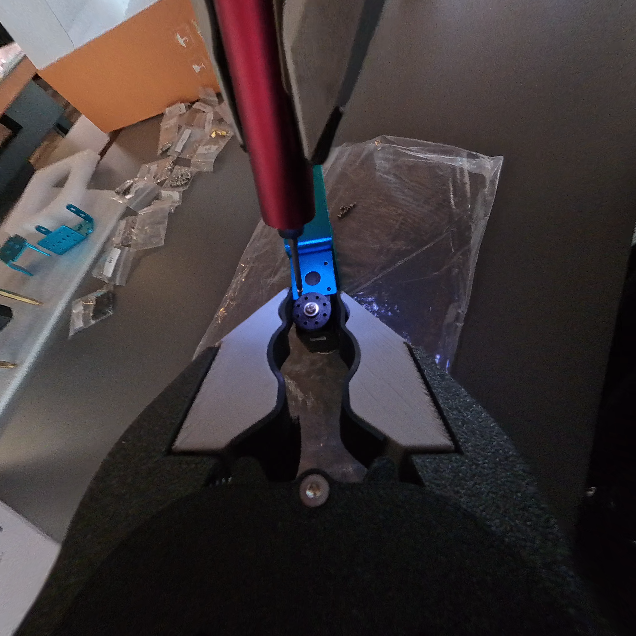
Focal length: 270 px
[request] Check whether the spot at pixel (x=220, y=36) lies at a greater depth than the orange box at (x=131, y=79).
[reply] no
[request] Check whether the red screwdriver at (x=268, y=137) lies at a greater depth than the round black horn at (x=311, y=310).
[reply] no
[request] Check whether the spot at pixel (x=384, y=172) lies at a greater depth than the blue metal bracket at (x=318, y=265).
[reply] yes
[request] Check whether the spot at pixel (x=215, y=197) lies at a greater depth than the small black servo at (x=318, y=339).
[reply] yes
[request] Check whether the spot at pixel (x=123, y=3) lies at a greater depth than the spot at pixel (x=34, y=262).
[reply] yes
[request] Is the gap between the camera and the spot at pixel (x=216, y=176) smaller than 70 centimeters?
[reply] yes
